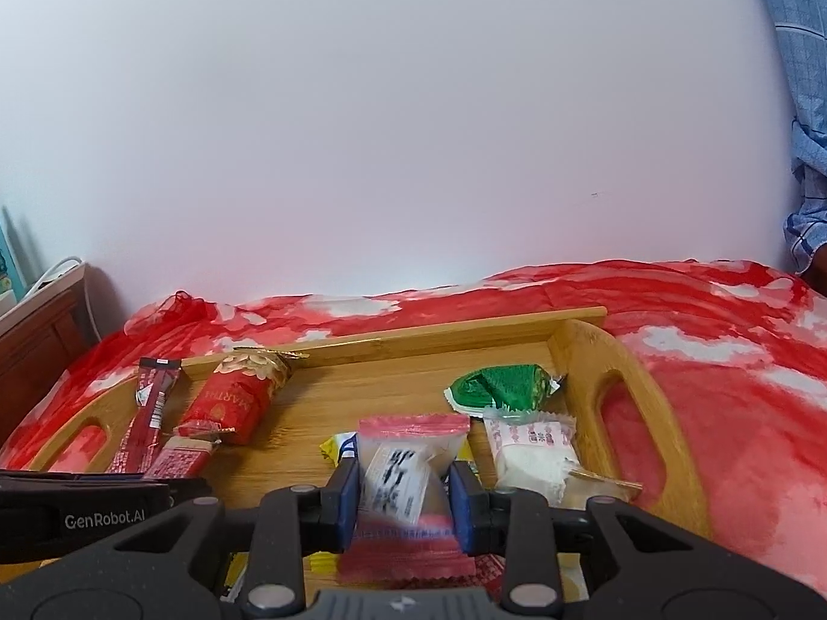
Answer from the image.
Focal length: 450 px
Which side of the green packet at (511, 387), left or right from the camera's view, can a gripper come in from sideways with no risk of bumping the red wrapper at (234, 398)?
Right
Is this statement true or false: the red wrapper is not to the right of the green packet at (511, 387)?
True
